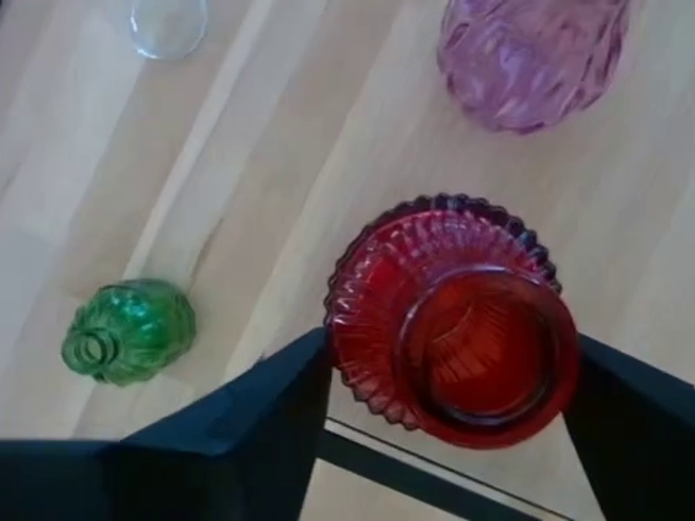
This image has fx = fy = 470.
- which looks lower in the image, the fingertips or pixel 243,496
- Pixel 243,496
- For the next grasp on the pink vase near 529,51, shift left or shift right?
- Right
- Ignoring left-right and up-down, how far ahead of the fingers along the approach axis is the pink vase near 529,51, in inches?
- 2.5 inches
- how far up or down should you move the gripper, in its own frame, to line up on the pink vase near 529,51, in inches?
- 2.7 inches up
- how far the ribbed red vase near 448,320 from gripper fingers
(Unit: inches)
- 0.8 inches
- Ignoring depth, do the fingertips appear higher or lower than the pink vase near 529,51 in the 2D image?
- Lower
